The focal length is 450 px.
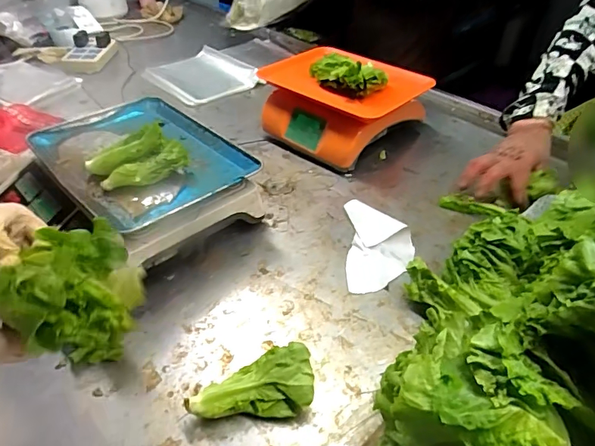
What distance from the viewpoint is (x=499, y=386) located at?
0.375 m

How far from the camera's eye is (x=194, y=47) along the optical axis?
52.61 inches

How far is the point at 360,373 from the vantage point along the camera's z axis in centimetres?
52.9

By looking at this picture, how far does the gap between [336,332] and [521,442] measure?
0.257m

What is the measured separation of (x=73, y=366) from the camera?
0.526 meters

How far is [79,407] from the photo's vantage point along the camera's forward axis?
0.495 meters

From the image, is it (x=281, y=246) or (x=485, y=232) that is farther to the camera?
(x=281, y=246)

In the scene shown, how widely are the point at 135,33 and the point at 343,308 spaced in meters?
1.248

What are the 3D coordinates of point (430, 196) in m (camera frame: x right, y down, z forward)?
(0.232, -0.046, 0.794)

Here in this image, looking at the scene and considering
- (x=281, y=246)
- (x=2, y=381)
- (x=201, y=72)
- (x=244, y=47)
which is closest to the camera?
(x=2, y=381)

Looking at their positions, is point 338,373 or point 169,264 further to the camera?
point 169,264

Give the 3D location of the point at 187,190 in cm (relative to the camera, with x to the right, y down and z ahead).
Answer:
(-15.5, -4.5, 63.9)

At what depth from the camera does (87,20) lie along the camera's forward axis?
139.2 centimetres

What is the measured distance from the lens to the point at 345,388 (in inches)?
20.29

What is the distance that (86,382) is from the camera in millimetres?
517

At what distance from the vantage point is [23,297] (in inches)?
12.83

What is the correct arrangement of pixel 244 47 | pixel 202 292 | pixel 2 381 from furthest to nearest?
pixel 244 47
pixel 202 292
pixel 2 381

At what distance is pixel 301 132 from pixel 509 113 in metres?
0.368

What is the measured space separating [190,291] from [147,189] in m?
0.155

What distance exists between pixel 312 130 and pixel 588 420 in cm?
62.7

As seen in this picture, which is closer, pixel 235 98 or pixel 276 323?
pixel 276 323

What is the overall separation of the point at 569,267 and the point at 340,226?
0.401 metres

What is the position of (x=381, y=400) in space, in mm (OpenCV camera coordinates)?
(81, 172, 439)
